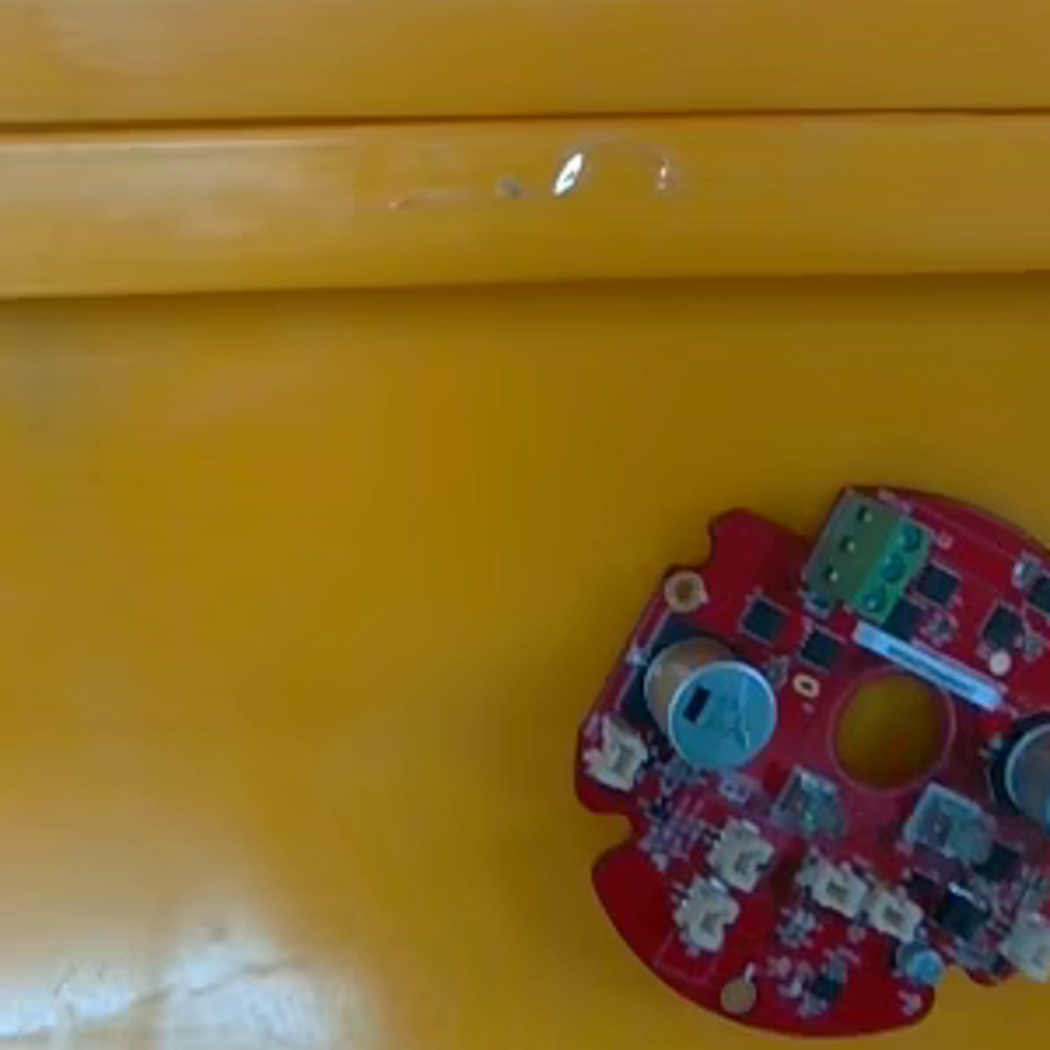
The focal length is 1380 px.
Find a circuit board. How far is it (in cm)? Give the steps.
Position in the image: (750, 852)
Opposite edges: (730, 1016), (997, 520)
Apparent span = √((997 − 730)² + (1016 − 520)²) = 563 px
True span ≈ 9.1 cm
Depth = focal length × true span ÷ apparent span = 1380 × 9.1 ÷ 563 = 22.3 cm
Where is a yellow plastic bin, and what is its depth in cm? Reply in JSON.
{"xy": [162, 477], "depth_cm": 20.4}
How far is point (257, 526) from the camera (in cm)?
20.8
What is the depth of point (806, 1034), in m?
0.229
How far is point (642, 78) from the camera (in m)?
0.128
